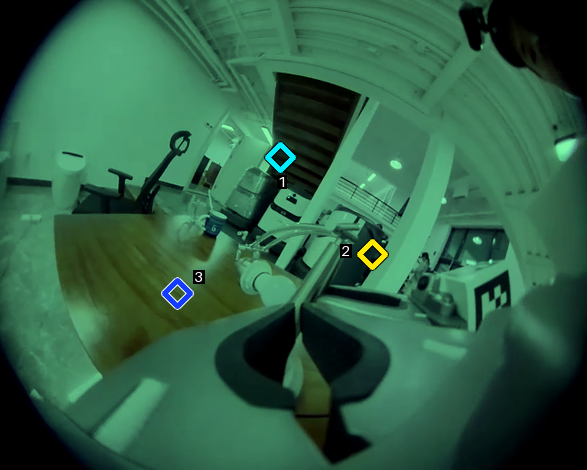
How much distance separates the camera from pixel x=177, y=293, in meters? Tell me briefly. Pixel x=177, y=293 sits about 0.20 meters away.
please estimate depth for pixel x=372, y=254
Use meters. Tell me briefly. Close to 1.33 meters.
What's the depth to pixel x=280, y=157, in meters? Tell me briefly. It's 2.52 meters away.
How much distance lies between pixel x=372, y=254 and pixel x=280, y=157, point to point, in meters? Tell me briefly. Close to 2.39 meters.
